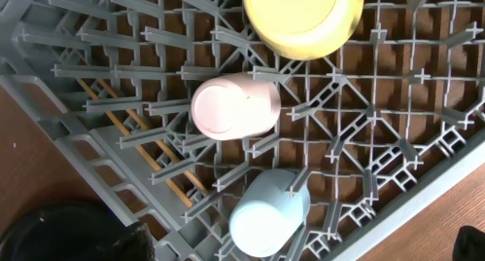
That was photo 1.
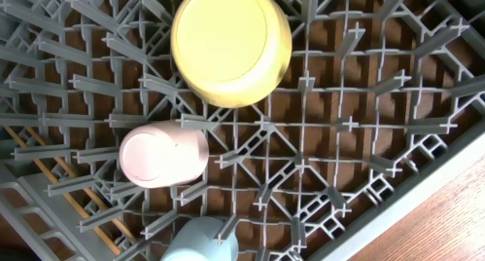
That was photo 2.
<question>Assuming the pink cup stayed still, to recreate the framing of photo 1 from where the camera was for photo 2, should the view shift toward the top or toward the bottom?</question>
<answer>Toward the bottom</answer>
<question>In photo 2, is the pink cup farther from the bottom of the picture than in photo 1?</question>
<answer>No</answer>
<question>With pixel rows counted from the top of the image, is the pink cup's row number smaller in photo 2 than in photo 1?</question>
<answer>No</answer>
